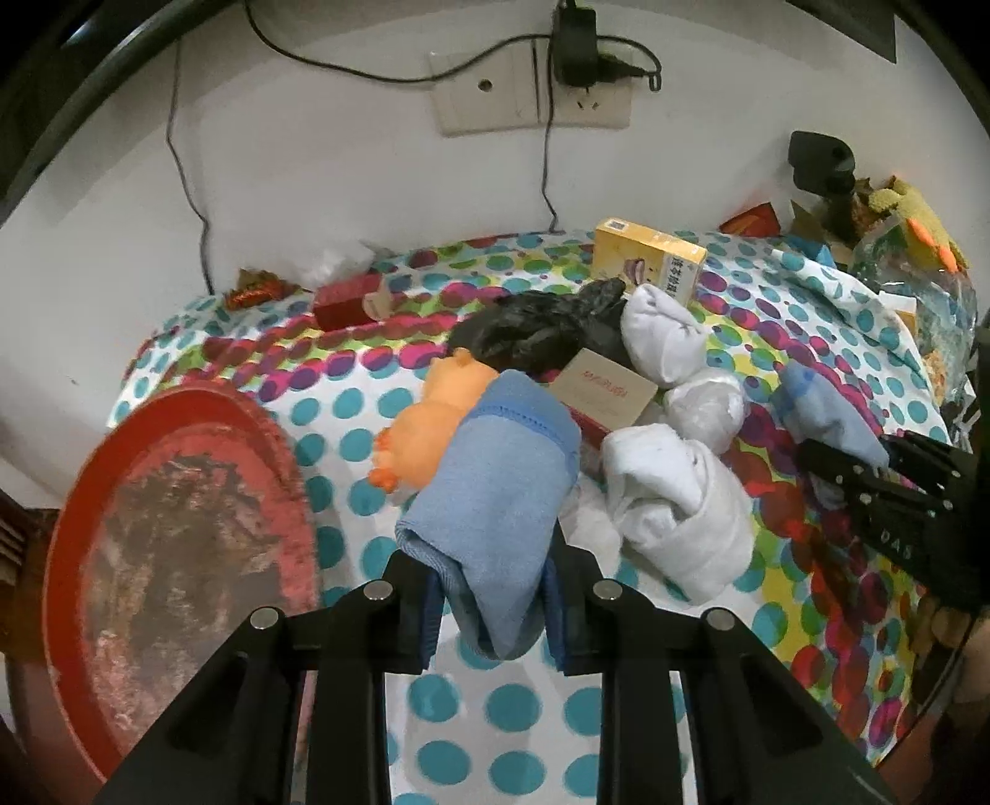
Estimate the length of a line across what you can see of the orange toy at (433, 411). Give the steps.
Actual size ≈ 7.9 cm
Edges: (384, 489), (470, 354)
Size in the image = √((470 − 384)² + (489 − 354)²) = 160 px
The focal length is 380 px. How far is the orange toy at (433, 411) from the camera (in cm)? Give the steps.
Depth = focal length × actual size / size in the image = 380 × 7.9 / 160 = 18.8 cm
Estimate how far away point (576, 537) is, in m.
0.150
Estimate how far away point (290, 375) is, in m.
0.266
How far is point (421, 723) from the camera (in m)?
0.131
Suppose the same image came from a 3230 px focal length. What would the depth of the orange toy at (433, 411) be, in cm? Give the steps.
Depth = focal length × actual size / size in the image = 3230 × 7.9 / 160 = 159.5 cm
